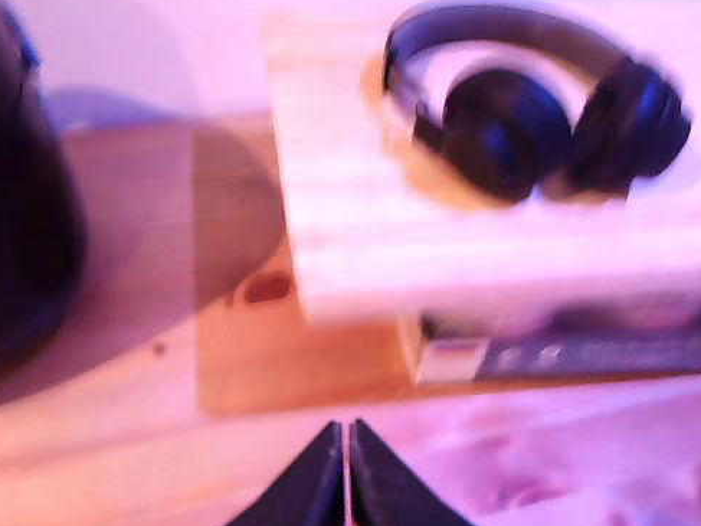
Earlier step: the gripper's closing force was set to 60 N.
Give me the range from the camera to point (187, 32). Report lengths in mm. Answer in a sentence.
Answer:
From the lens, point (187, 32) is about 575 millimeters away.
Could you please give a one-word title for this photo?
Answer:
Headphones
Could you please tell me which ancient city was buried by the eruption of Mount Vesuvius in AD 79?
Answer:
Pompeii was buried by the eruption of Mount Vesuvius in AD 79.
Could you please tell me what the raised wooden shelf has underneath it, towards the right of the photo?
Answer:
A dark, box-like object with a pale end
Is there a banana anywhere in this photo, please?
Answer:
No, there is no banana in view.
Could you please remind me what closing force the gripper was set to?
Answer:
60 N
